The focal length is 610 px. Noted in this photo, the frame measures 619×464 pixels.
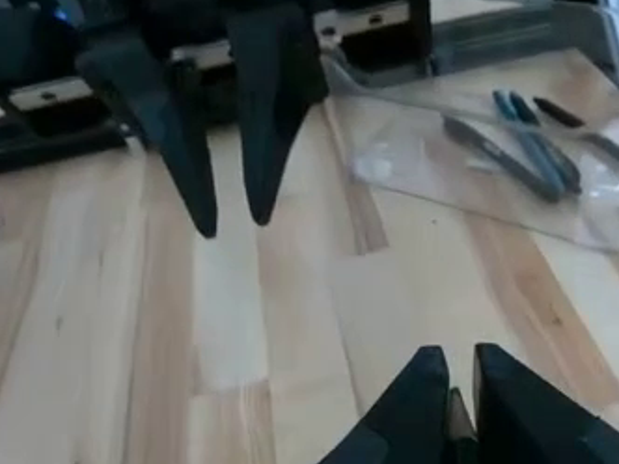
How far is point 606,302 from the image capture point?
1.050 feet

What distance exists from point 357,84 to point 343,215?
9.2cm

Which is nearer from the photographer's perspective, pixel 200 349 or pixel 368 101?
pixel 200 349

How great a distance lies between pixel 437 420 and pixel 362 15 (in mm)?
209

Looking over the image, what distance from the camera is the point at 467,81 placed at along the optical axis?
1.744 feet

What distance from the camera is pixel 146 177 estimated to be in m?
0.52

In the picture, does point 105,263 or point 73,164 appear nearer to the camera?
point 105,263

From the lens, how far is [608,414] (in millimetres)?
269

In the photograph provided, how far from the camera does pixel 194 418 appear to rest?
32.5 centimetres

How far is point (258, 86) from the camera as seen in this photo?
9.02 inches

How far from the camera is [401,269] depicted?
37.5 centimetres

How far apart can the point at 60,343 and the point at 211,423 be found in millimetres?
126

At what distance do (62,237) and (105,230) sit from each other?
0.107ft

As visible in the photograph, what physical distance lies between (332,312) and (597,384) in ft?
0.51

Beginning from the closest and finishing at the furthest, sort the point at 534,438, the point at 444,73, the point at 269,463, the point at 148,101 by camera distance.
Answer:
the point at 534,438
the point at 148,101
the point at 269,463
the point at 444,73

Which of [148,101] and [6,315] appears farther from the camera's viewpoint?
[6,315]

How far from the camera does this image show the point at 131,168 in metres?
0.53

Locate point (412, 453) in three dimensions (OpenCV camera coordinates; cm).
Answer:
(1.1, 2.4, 6.4)

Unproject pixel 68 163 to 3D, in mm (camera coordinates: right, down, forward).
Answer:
(-204, -58, 559)

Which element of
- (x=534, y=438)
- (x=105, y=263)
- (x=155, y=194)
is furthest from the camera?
(x=155, y=194)

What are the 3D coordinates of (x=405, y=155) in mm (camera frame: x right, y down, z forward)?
(67, -52, 415)

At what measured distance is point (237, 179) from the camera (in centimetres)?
48.8
